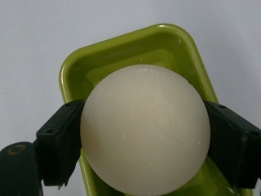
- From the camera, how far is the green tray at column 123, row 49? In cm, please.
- The z-distance from the camera to the green tray at column 123, row 49 is 12.1 cm.
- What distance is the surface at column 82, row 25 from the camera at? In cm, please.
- Looking through the camera, the surface at column 82, row 25 is about 15.8 cm away.
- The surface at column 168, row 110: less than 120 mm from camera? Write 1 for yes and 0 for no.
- 1
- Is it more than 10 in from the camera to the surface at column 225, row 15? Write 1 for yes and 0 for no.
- 0
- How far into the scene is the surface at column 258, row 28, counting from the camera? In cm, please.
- The camera sees the surface at column 258, row 28 at a depth of 15.1 cm.
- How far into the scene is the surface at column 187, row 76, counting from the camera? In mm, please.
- Looking through the camera, the surface at column 187, row 76 is about 122 mm away.
